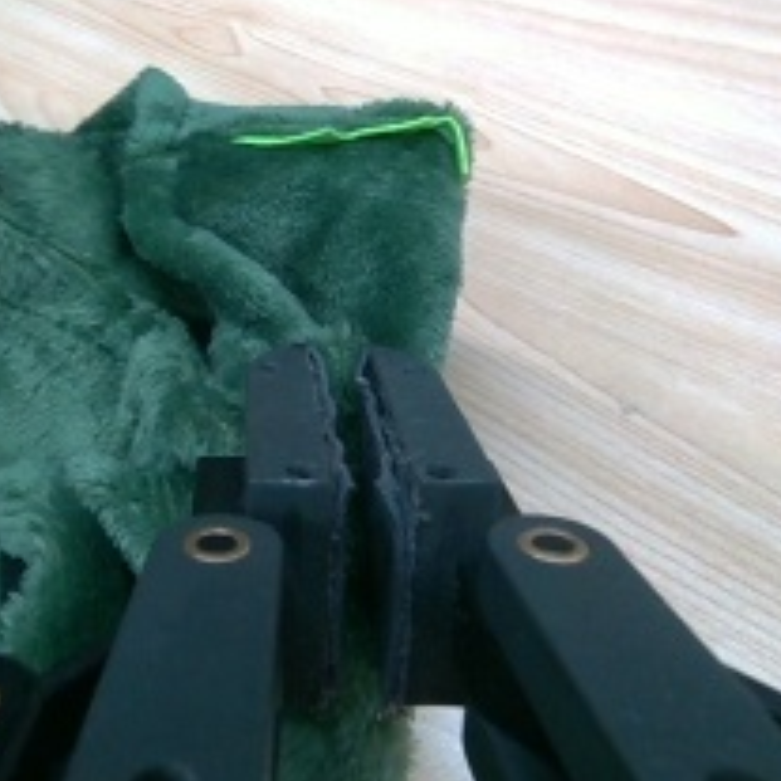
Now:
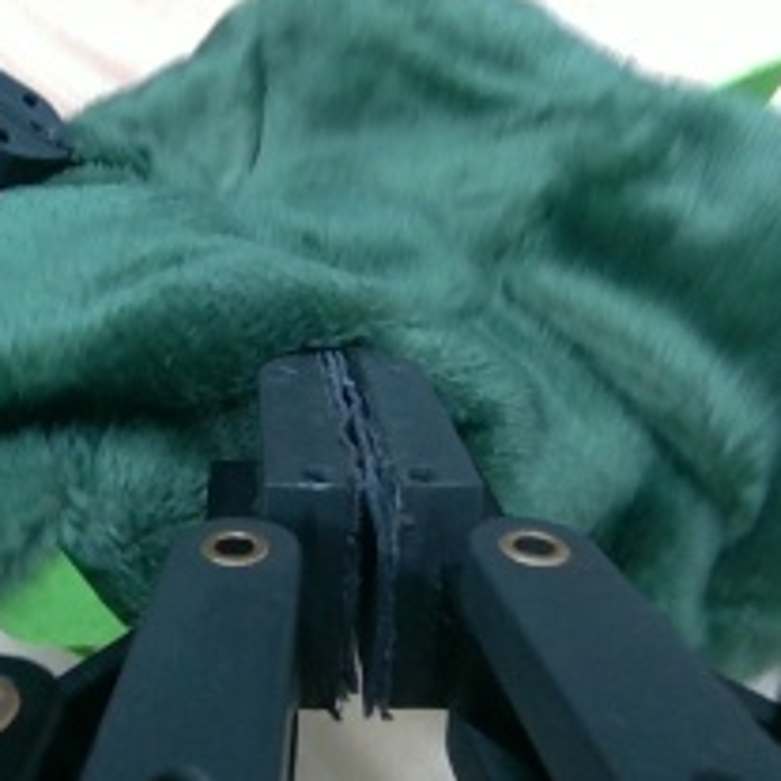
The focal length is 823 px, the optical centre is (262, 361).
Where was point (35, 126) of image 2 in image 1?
moved
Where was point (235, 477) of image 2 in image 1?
on the gripper
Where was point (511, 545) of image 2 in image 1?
on the gripper
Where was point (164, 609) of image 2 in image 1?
on the gripper
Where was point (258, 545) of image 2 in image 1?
on the gripper
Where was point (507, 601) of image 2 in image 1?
on the gripper
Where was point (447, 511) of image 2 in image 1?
on the gripper
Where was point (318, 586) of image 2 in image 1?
on the gripper
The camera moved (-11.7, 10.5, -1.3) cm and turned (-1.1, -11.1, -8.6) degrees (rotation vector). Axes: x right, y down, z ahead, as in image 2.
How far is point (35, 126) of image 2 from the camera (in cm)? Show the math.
Match in image 1: it moved, so can't triangulate
Depth ≈ 15.1 cm
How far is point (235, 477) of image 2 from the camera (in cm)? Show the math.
Match in image 1: it moves with the camera, so can't triangulate
Depth ≈ 9.4 cm
